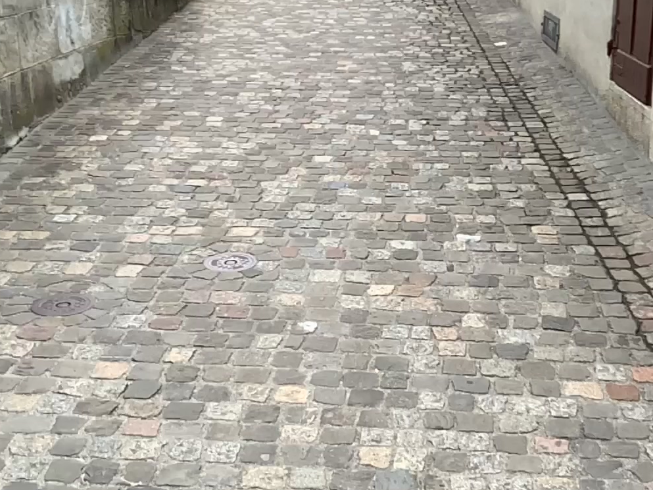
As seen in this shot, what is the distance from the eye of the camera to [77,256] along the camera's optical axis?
3.89 metres

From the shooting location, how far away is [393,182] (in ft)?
15.5

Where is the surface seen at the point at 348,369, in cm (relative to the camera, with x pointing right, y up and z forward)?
(7, -36, 303)

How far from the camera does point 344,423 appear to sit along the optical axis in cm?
274

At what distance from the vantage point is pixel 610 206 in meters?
4.32

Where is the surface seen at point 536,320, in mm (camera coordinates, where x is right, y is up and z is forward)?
(676, -243, 3333)

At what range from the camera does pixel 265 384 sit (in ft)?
9.65

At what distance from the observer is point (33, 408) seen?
2.82 metres

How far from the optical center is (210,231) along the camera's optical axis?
4116 millimetres

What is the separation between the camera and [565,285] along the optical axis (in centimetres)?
359

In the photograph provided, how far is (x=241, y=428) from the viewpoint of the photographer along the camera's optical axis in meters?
2.72
